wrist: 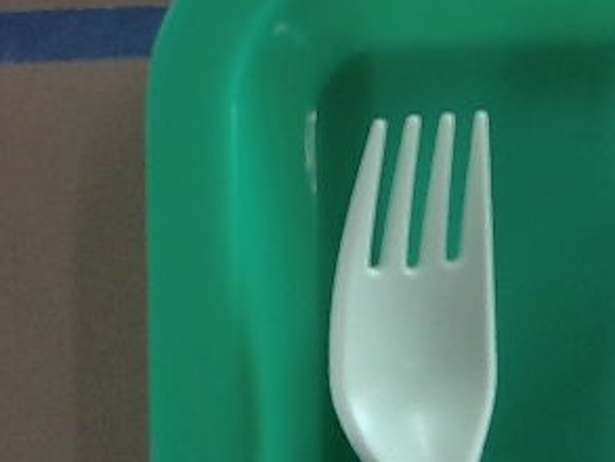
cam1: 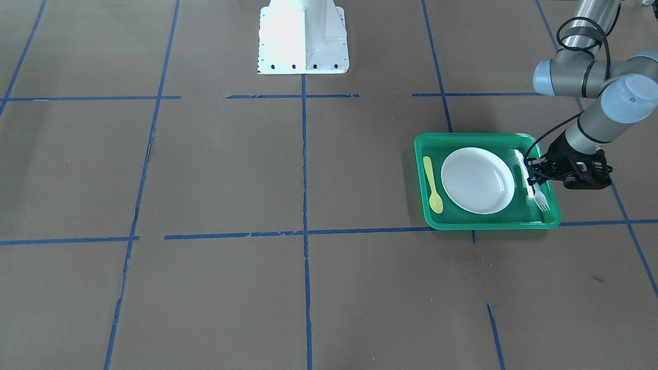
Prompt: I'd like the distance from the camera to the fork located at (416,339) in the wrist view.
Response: 14.7 cm.

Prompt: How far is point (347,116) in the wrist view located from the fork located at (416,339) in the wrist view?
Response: 4.7 cm.

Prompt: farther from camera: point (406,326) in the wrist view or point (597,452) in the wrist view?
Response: Point (597,452) in the wrist view.

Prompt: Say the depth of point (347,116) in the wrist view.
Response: 17.6 cm.

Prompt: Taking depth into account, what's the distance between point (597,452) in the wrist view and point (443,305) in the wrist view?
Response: 5.2 cm.

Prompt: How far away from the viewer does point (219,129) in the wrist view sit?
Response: 14.8 cm.

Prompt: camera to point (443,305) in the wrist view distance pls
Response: 14.8 cm.

